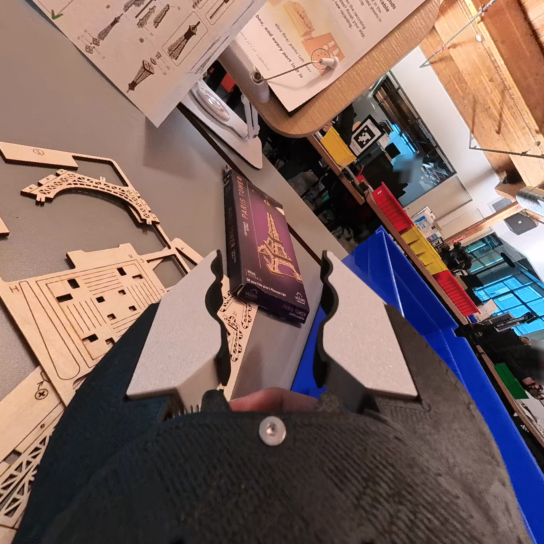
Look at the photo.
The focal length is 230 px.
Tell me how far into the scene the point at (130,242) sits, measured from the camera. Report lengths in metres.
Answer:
0.15
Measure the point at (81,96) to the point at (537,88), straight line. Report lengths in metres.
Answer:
6.02
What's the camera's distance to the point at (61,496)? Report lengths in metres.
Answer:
0.04
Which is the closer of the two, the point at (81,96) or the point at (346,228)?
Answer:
point at (81,96)
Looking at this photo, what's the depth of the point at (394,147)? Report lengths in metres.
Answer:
4.35
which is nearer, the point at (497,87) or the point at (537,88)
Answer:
point at (537,88)
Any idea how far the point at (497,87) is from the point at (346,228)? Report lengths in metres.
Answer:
4.17
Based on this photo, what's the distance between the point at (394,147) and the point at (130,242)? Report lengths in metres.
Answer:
5.39
